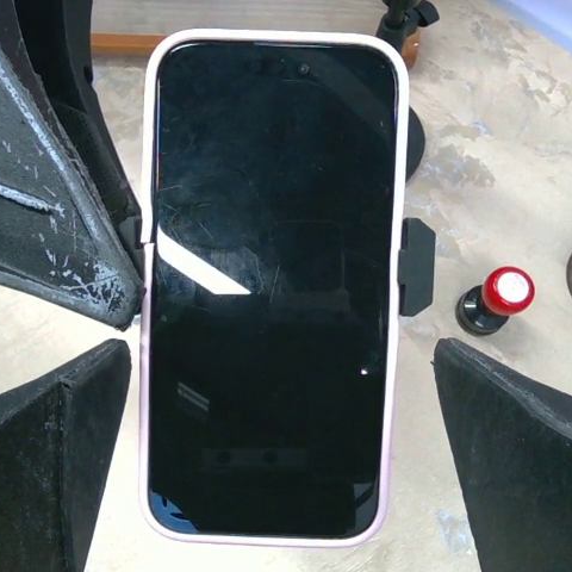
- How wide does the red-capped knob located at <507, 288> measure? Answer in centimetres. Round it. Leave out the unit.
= 4
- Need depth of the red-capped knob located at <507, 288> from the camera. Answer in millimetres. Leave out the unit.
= 377
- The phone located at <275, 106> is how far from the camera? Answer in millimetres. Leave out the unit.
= 146
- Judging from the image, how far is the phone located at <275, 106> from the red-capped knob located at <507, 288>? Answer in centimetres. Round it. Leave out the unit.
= 29
